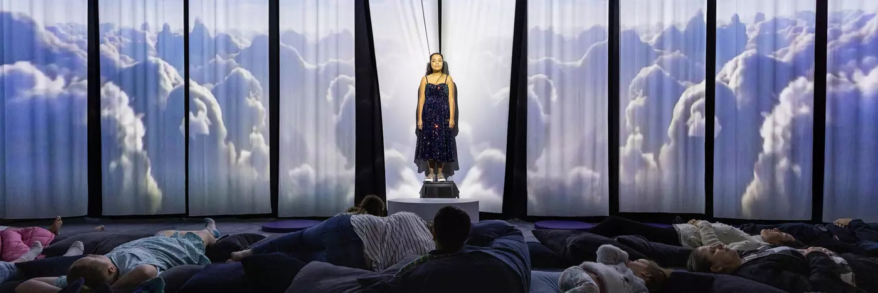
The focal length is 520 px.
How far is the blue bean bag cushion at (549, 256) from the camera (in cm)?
292.0
